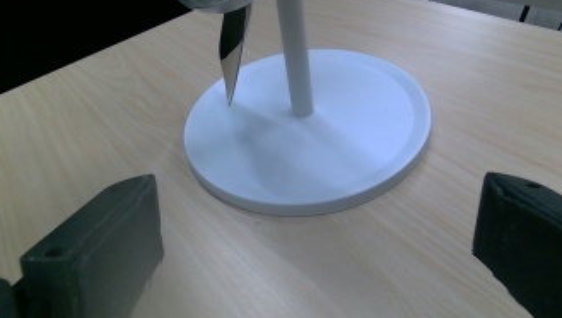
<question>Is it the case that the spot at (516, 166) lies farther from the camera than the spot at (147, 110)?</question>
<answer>no</answer>
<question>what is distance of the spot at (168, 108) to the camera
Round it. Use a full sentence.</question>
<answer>The estimated depth of the spot at (168, 108) from the camera is 0.38 m.</answer>
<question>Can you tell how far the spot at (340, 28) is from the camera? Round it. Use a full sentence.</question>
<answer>The photo places the spot at (340, 28) at a depth of 0.45 m.</answer>
